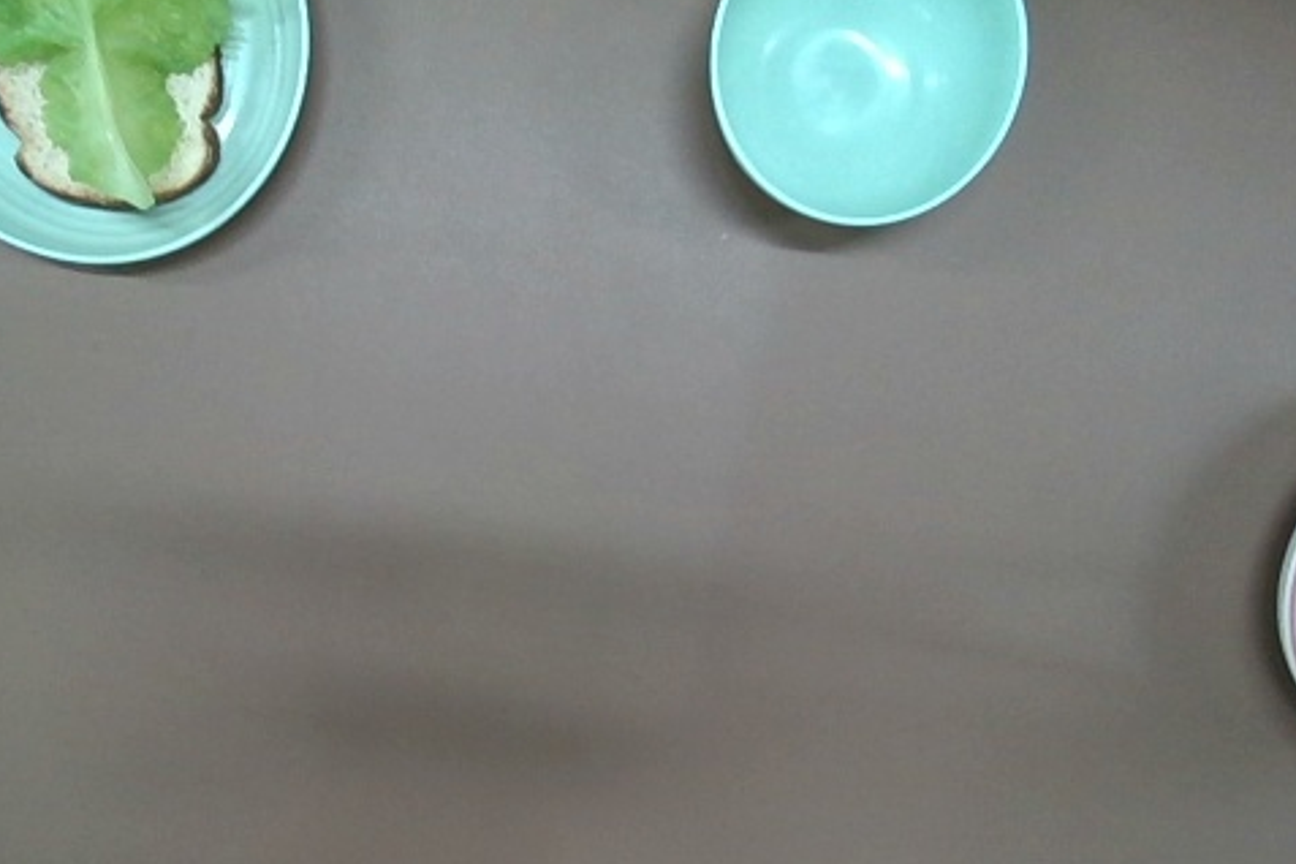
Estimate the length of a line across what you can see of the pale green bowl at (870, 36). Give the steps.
Actual span ≈ 13.1 cm
Edge pixels: (713, 69), (1025, 69)
Apparent span = 1025 - 713 = 312 px
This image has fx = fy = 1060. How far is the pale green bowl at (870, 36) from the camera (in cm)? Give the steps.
Depth = focal length × actual span / apparent span = 1060 × 13.1 / 312 = 44.5 cm
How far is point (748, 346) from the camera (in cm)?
51.1
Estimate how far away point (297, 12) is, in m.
0.464
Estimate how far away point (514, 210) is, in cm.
49.7
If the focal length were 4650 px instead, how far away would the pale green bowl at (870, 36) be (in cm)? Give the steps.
Depth = focal length × actual span / apparent span = 4650 × 13.1 / 312 = 195.2 cm
